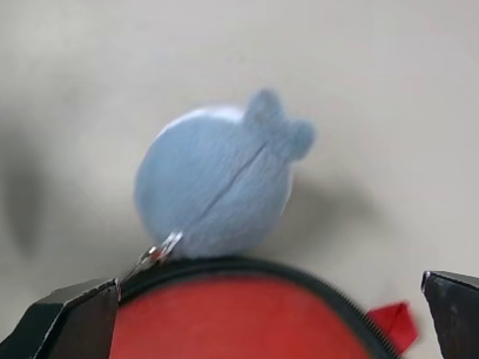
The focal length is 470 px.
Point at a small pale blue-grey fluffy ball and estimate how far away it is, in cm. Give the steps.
Pixel: (214, 176)
Endpoints: (178, 255), (260, 91)
Apparent size = √((260 - 178)² + (255 - 91)²) = 183 px
Real size ≈ 8.6 cm
Distance = focal length · real size / apparent size = 470 · 8.6 / 183 = 22.1 cm
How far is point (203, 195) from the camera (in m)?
0.212
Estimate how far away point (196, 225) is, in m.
0.219
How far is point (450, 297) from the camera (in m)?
0.092
